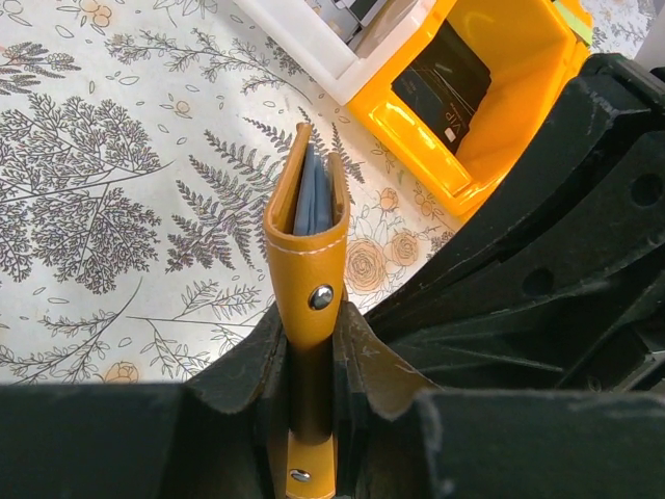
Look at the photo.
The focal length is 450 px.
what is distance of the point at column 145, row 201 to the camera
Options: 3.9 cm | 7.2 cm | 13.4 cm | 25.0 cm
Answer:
25.0 cm
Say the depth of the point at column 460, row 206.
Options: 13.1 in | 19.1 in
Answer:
13.1 in
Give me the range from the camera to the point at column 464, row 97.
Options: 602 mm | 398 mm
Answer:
398 mm
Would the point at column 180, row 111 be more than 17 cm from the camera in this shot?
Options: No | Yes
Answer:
Yes
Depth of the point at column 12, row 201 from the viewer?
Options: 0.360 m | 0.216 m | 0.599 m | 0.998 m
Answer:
0.216 m
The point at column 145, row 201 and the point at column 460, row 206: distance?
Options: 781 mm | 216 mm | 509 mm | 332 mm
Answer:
216 mm
